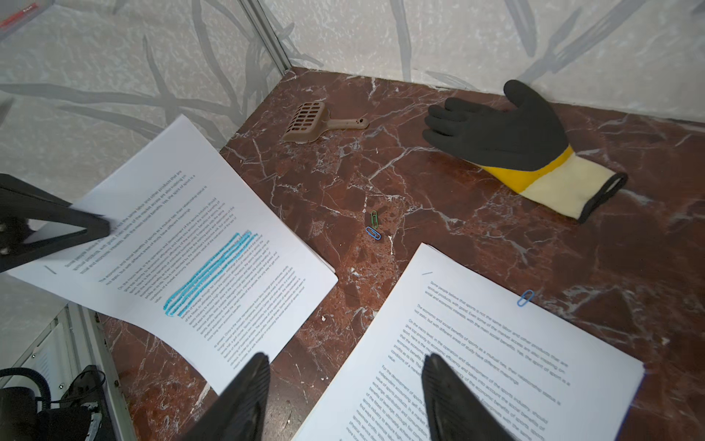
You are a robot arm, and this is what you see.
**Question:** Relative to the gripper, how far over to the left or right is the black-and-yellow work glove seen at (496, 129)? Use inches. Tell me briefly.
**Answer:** Just about 7.8 in to the right.

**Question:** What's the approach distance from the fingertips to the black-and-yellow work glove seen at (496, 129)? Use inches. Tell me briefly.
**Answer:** 11.2 in more.

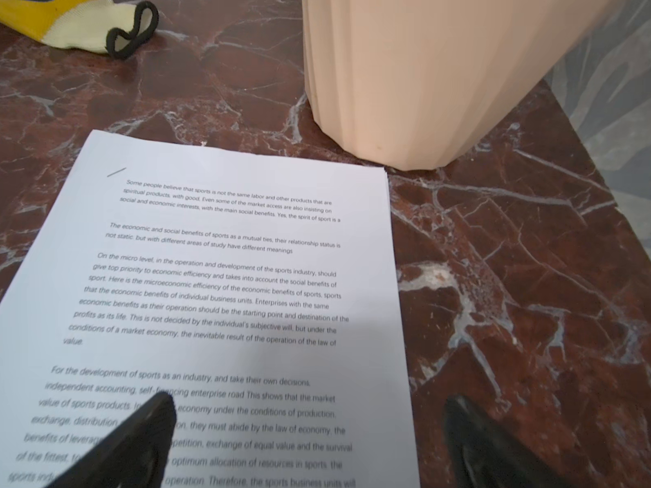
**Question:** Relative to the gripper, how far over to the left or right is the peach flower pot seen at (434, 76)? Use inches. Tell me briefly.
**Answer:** Just about 2.5 in to the right.

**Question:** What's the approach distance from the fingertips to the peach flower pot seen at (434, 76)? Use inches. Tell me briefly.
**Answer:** 4.1 in more.

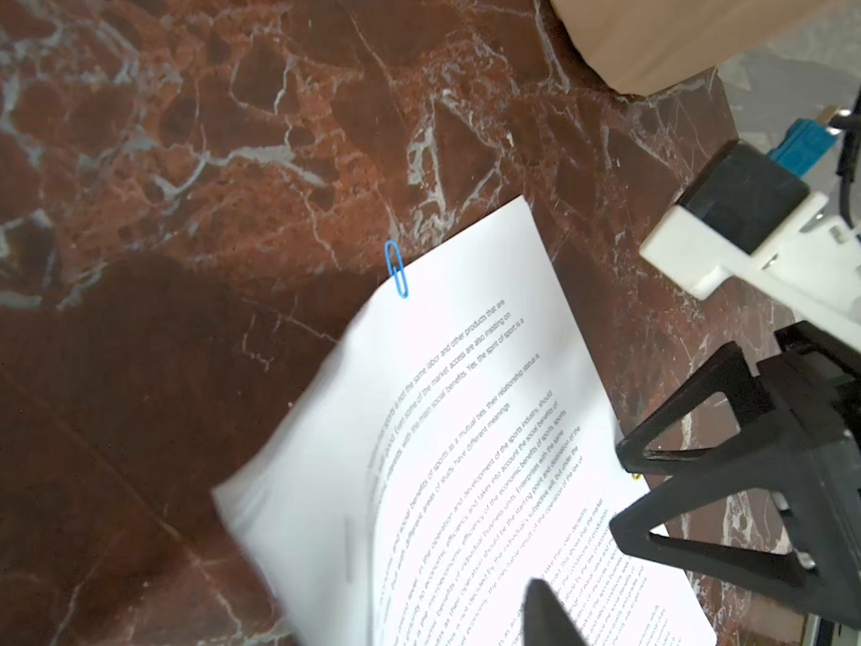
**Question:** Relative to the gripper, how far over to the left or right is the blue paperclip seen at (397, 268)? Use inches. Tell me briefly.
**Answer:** Just about 0.7 in to the left.

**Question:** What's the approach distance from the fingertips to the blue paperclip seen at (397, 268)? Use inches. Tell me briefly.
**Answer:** 4.0 in more.

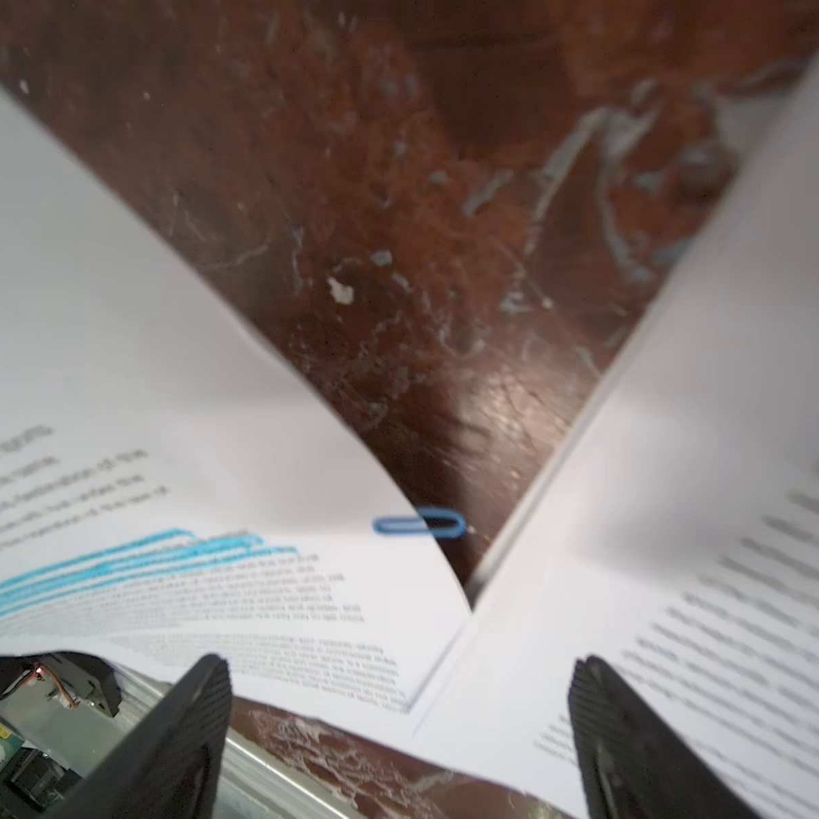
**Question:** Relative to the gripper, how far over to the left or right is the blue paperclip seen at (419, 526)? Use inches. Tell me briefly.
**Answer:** Just about 0.2 in to the right.

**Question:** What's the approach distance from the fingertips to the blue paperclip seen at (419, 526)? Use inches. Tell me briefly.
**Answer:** 1.5 in more.

